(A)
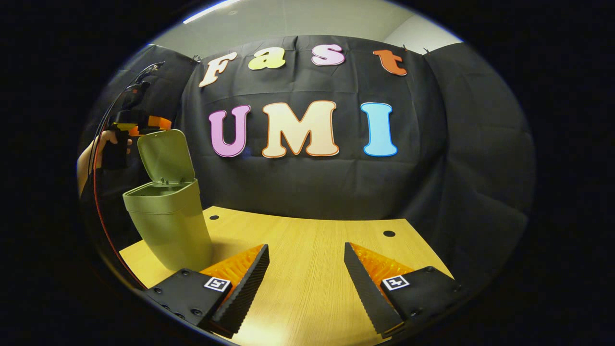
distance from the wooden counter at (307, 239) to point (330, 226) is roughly 15.2 cm
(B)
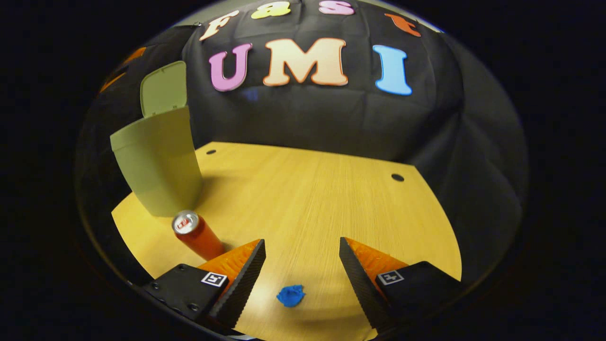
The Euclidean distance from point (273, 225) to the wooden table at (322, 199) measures 15.1 cm.
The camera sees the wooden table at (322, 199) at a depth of 39.2 cm.
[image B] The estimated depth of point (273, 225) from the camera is 30.7 cm.
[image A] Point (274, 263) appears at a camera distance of 37.5 cm.
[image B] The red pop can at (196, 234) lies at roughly 16.4 cm from the camera.
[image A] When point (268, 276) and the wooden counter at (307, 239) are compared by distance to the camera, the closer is point (268, 276).
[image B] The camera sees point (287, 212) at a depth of 34.4 cm.
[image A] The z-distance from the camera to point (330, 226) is 62.6 cm.
